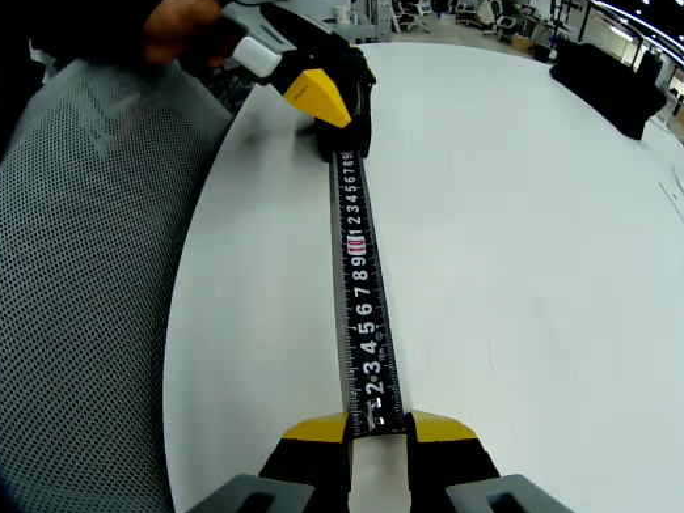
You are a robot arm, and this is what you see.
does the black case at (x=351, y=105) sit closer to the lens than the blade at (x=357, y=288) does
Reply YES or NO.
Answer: NO.
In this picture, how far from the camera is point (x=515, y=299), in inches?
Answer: 5.5 in.
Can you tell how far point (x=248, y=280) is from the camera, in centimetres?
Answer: 16.9 cm.
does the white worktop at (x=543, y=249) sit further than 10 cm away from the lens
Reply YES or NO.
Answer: YES.
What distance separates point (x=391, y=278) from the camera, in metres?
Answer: 0.157 m.
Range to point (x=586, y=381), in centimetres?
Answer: 10.3 cm.
